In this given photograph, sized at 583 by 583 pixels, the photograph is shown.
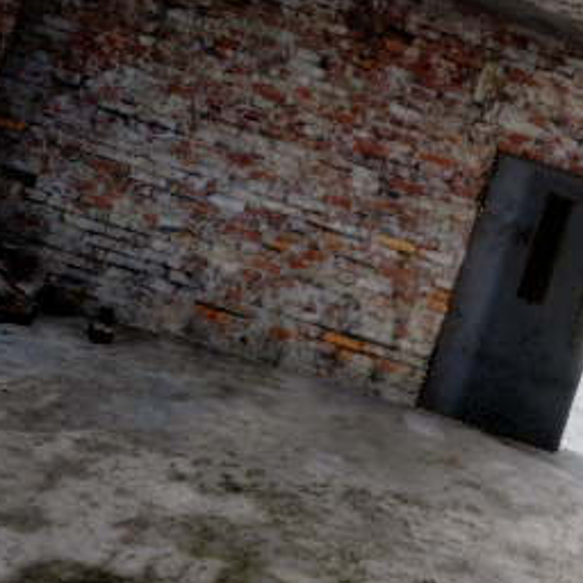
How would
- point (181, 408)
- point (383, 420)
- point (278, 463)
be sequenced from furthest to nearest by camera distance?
point (383, 420) → point (181, 408) → point (278, 463)

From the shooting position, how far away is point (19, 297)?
5775mm

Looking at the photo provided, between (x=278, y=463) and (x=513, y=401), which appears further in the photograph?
(x=513, y=401)

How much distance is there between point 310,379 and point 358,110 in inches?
85.1

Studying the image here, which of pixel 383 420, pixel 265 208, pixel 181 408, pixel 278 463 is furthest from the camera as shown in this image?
pixel 265 208

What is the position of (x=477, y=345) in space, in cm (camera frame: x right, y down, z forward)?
(151, 43, 584)

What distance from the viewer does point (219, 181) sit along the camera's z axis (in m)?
5.93

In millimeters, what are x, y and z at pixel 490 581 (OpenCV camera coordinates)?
(1003, 1408, 3709)

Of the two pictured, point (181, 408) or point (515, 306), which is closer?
point (181, 408)

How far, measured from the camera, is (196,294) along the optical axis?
20.0 ft

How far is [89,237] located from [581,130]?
13.0 ft

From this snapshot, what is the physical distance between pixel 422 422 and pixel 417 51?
2.91 metres

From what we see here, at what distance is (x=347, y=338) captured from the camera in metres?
6.02

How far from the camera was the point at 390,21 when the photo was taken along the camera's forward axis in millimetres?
5540

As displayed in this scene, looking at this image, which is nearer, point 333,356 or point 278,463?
point 278,463

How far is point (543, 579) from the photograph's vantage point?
12.6 feet

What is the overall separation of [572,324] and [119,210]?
3.66 m

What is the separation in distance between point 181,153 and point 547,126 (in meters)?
2.92

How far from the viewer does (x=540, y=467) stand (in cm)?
539

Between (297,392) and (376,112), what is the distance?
7.28 feet

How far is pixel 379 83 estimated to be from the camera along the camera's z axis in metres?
5.64

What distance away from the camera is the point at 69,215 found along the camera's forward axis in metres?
6.12

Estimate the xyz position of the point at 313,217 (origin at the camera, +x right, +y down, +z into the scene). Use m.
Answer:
(0.20, -0.61, 5.89)
